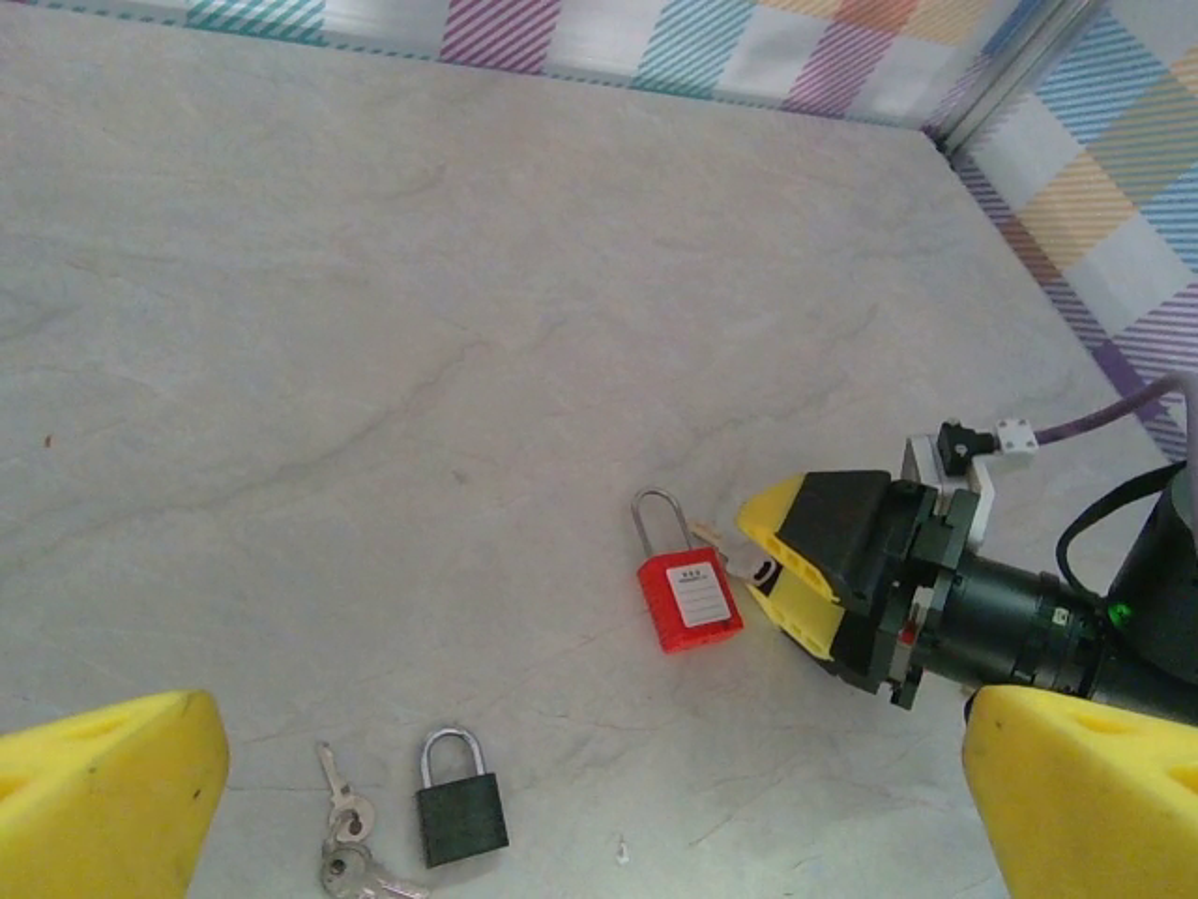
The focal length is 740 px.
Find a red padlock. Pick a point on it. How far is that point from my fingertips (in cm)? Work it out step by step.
Where the fingertips would meet: pixel (594, 730), depth ≈ 9.3 cm
Red padlock: pixel (687, 594), depth ≈ 36.3 cm
Forward = object depth - fingertip depth = 36.3 - 9.3 = 27.0 cm
Right of the fingertips ≈ 4.8 cm
Down from the fingertips ≈ 3.5 cm
Distance = √(forward² + right² + down²) = √(27.0² + 4.8² + 3.5²) = 27.6 cm
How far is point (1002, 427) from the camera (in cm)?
36.2
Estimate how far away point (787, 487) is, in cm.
33.6
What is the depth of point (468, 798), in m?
0.29
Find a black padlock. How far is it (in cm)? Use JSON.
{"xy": [461, 813], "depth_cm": 28.5}
